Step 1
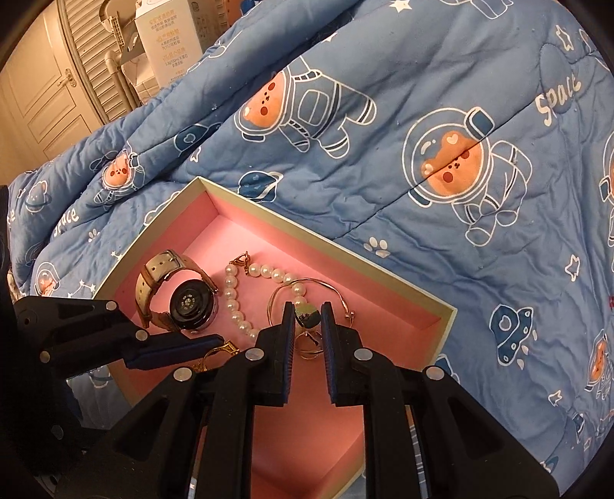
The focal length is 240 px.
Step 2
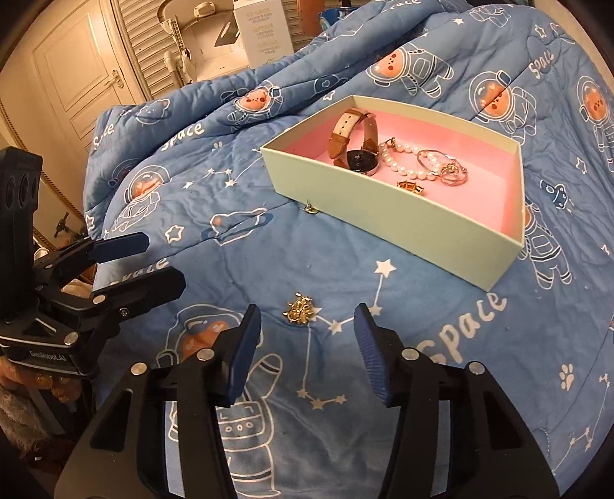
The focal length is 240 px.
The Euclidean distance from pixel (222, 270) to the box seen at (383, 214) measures 12.0 cm.
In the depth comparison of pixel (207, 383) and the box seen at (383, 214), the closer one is pixel (207, 383).
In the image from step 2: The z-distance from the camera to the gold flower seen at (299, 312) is 13.9 cm.
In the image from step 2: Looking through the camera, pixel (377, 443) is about 8.4 cm away.
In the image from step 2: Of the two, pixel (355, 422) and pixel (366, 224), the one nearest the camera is pixel (355, 422).
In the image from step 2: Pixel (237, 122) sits 29.5 cm from the camera.
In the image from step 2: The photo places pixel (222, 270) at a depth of 16.7 cm.
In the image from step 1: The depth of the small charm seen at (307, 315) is 13.1 cm.
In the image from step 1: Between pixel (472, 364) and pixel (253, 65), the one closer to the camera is pixel (472, 364).
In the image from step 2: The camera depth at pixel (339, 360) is 11.8 cm.
